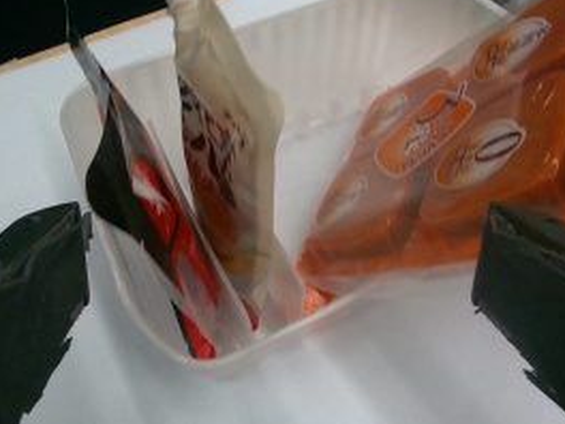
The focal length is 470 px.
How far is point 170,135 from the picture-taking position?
266mm

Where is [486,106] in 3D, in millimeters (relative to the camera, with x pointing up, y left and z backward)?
(45, -86, -203)

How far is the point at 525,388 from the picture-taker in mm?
238

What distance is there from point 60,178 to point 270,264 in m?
0.182

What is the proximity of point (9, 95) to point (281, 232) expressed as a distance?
0.802 ft

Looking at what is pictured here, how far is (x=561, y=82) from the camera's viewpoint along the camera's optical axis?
173mm

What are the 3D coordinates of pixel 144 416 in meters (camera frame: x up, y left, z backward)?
(-0.100, 0.068, -0.224)

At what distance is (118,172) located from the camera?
0.122 metres

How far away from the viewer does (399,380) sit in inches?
9.36

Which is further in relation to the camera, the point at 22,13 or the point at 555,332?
the point at 22,13

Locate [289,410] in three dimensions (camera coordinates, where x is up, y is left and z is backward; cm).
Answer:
(-9.5, -0.3, -22.8)

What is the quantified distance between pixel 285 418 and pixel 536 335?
17.0 cm

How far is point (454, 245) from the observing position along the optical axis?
0.180 m

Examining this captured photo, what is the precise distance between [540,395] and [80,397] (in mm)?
225

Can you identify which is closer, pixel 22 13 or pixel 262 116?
pixel 262 116

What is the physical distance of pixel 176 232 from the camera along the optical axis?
16.9cm

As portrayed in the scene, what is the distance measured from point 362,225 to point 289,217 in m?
0.075

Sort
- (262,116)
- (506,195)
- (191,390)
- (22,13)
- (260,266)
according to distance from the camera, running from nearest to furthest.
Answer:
(262,116)
(506,195)
(260,266)
(191,390)
(22,13)

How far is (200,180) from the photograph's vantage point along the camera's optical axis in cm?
18.9

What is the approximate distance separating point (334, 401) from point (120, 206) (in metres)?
0.158

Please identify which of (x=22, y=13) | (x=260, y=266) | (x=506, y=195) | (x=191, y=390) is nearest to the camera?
(x=506, y=195)

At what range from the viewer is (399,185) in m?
0.215

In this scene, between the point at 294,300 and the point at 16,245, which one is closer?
the point at 16,245
